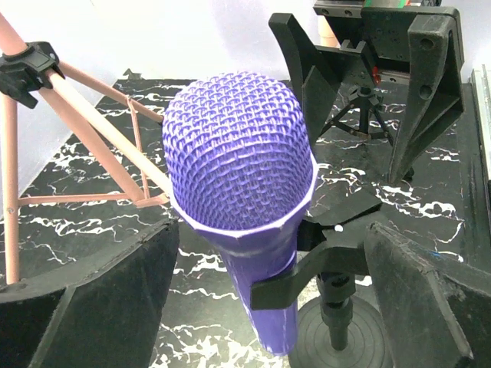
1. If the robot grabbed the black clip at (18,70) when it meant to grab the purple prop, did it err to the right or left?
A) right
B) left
B
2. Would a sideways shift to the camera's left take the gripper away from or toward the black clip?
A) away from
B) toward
B
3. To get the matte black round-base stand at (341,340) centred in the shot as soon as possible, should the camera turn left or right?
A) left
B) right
B
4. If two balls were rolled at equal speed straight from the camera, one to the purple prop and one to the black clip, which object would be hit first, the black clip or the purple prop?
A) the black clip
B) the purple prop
B
